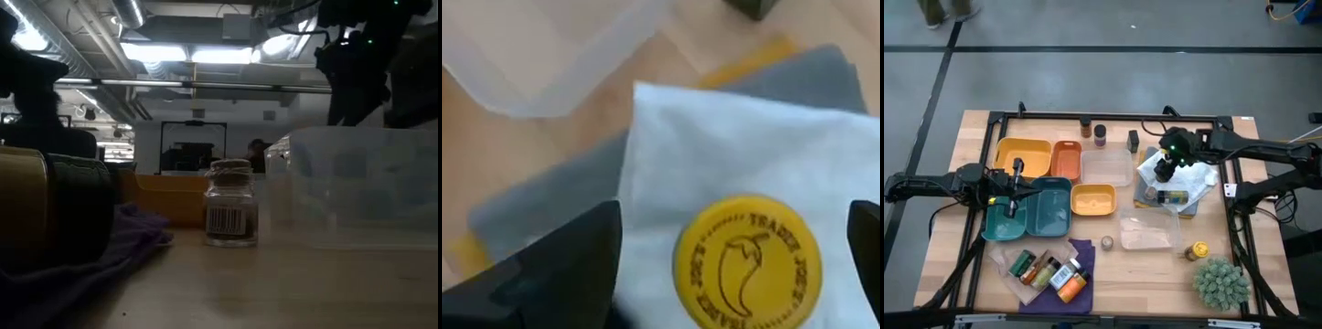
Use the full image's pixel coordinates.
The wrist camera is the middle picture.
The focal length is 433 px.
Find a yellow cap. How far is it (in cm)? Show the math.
Location: (749, 268)
Endpoints: (675, 270), (822, 270)
Apparent span = 822 - 675 = 147 px
Real span ≈ 4.4 cm
Distance from the camera = focal length * real span / apparent span = 433 * 4.4 / 147 = 13.0 cm
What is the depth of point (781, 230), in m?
0.132
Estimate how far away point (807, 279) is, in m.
0.129
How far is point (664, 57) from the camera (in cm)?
26.9
